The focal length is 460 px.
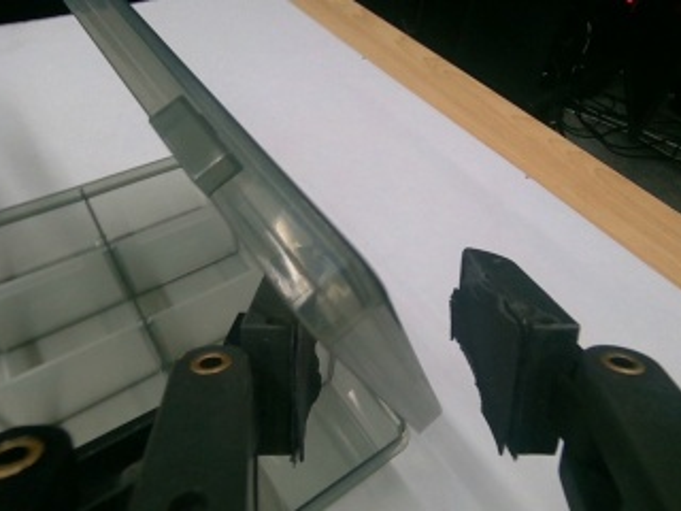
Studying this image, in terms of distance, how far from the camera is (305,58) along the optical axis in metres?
0.428

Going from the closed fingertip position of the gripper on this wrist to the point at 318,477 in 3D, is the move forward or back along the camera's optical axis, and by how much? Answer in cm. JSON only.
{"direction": "forward", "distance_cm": 8.4}

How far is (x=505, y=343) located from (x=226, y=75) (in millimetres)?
386

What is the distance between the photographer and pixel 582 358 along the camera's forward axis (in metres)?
0.068

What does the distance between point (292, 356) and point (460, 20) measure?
5.126 ft

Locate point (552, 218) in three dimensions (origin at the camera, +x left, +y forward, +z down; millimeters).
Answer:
(-144, 311, -25)

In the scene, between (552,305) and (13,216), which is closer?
(552,305)

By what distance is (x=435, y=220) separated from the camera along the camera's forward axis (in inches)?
11.88

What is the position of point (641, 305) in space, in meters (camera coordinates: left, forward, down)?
(-0.178, 0.268, 0.030)

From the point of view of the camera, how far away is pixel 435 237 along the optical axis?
0.292 metres

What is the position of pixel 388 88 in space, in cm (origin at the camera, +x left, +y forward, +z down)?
(-4.2, 40.4, -14.6)

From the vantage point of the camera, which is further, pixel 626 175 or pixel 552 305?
pixel 626 175

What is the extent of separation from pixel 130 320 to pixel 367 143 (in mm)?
207

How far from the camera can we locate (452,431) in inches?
8.42

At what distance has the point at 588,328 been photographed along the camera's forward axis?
0.837ft

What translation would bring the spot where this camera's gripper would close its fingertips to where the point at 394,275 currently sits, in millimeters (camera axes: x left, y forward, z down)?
(-21, 157, 3)

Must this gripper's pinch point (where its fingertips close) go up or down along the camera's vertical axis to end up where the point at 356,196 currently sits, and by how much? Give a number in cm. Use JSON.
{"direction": "up", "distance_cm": 4.8}

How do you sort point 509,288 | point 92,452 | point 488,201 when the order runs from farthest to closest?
point 488,201
point 509,288
point 92,452

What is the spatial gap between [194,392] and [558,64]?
180.3 centimetres

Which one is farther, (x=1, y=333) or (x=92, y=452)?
(x=1, y=333)

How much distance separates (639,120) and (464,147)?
1.480 m

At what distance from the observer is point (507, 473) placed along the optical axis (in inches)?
7.99

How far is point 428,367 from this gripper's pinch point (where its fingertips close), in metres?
0.135

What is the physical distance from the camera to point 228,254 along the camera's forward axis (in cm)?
26.8

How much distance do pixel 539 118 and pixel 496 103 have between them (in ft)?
4.207

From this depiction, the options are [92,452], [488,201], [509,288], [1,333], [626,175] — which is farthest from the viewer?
[626,175]

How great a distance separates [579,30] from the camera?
1556 mm
